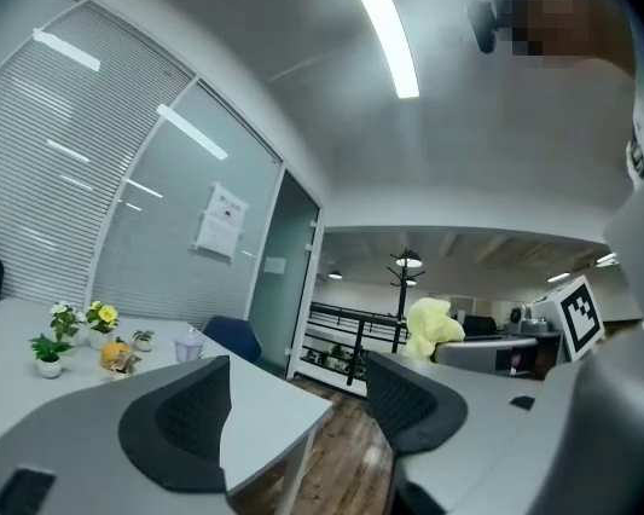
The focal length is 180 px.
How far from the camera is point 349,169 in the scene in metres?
2.804

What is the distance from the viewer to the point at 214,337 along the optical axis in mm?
1000

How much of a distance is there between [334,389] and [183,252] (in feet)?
7.448

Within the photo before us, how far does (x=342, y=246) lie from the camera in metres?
4.079

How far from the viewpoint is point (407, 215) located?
2.217 metres

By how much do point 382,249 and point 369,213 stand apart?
1.591 meters

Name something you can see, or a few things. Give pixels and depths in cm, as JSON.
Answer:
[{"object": "lamp", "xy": [189, 345], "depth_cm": 32.4}, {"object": "cloth", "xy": [430, 324], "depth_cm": 17.2}]

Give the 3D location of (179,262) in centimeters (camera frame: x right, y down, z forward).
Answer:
(-89.4, 2.8, 94.9)

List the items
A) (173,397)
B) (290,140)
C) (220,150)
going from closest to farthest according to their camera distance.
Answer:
(173,397) < (220,150) < (290,140)

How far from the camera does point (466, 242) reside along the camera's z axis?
9.299 feet

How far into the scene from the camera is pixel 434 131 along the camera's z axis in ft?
6.318

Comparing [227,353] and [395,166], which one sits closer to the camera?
[227,353]

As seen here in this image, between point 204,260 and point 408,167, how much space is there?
278.8 centimetres

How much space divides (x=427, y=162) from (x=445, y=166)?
0.852ft

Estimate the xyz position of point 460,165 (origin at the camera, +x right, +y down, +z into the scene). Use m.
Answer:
(1.941, -1.284, 2.085)

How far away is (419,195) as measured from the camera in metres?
2.225

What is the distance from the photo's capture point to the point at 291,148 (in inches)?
75.65

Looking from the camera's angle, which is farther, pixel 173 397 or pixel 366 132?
pixel 366 132
